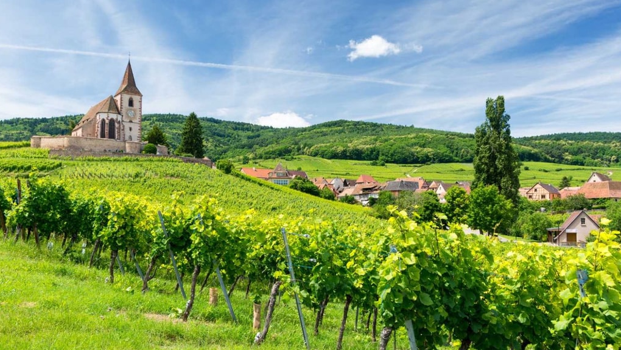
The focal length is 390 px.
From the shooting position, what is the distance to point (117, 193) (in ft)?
33.8

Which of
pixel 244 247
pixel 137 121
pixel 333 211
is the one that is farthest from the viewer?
pixel 137 121

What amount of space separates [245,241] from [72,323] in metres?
3.29

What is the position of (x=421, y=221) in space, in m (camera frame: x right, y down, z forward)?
(1.38, 0.58, 4.86)

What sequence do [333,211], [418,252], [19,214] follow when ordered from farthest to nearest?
1. [333,211]
2. [19,214]
3. [418,252]

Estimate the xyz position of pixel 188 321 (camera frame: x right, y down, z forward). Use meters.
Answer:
(-2.20, 2.65, 6.91)

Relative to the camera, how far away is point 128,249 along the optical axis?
37.4 feet

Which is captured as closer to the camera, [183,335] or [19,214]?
[183,335]

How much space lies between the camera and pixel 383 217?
49994mm

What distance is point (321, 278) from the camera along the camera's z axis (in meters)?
6.48

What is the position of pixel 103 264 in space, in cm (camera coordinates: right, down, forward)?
(-613, 266, 1131)

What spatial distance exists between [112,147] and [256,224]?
5270 centimetres

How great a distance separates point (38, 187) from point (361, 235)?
10.0 meters

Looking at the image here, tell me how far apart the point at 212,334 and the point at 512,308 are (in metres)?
4.51

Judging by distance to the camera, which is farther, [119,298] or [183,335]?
[119,298]

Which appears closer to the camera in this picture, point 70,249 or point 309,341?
point 309,341

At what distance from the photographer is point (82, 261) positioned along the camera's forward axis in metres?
11.3

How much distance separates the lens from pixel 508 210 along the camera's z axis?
37681mm

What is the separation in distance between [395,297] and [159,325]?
166 inches

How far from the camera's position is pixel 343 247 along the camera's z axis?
6.70 m

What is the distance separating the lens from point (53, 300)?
675cm

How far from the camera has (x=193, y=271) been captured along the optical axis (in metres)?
8.81

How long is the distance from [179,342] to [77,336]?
1.41 m
